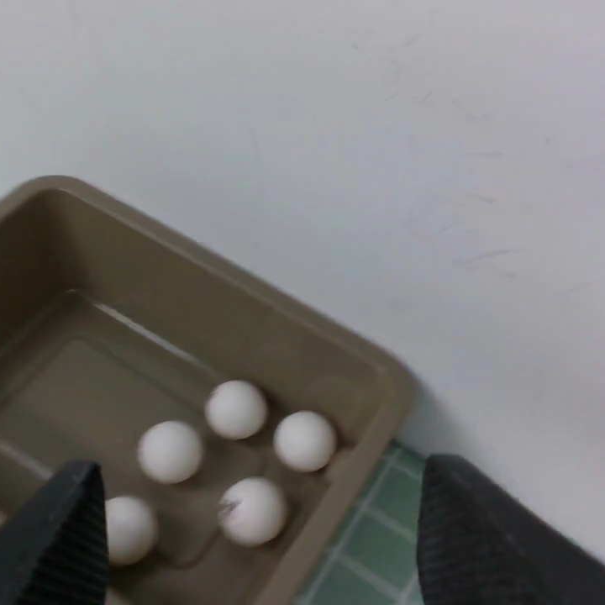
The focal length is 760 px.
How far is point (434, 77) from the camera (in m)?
0.308
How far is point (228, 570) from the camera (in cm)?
46.1
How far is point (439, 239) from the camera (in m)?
0.367
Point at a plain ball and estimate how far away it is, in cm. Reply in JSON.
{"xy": [236, 408], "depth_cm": 49.4}
